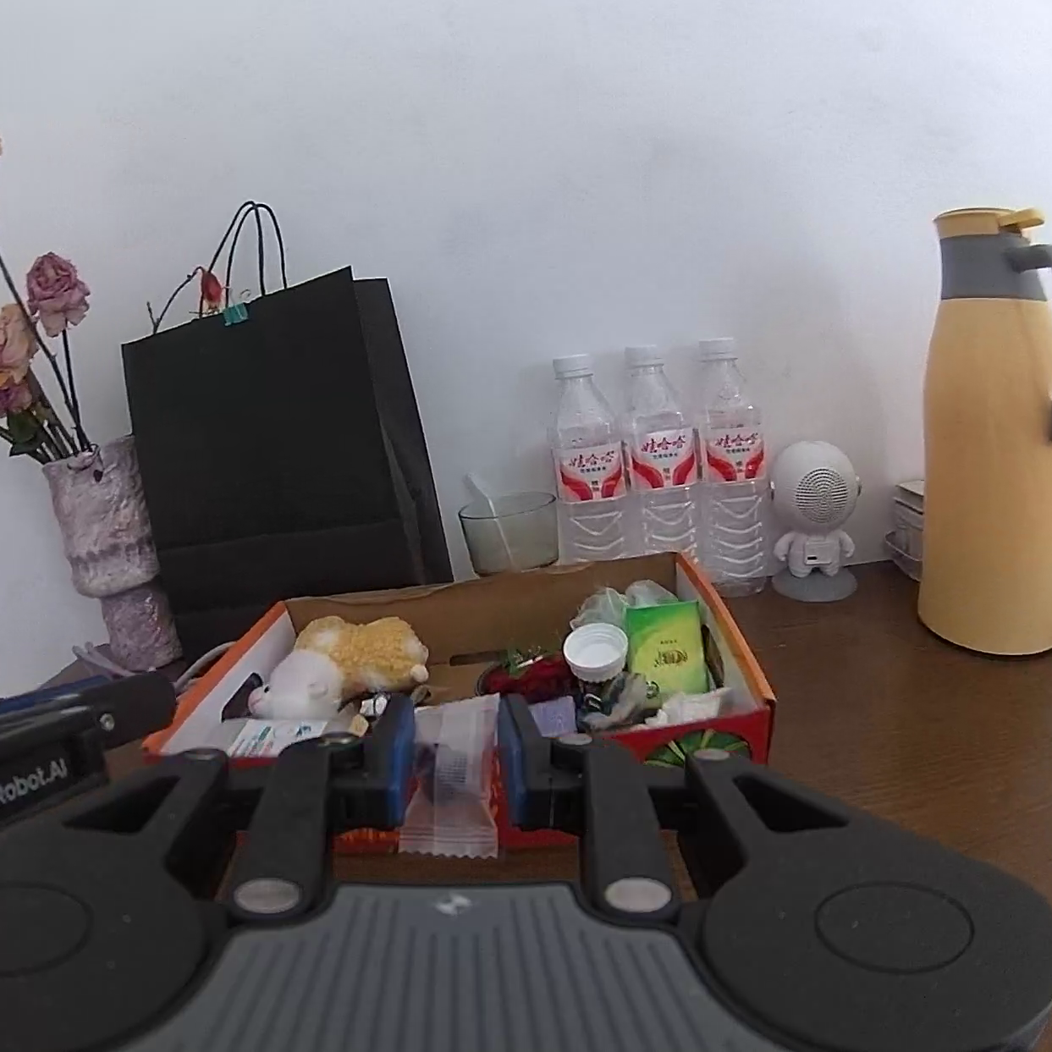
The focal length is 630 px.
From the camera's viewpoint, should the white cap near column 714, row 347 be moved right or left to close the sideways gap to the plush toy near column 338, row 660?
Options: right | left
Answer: left
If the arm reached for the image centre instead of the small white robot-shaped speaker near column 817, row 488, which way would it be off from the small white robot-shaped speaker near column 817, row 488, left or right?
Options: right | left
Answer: left
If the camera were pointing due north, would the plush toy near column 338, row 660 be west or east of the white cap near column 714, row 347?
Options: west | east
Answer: west
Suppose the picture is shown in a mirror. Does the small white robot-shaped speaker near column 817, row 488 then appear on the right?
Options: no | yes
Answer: no
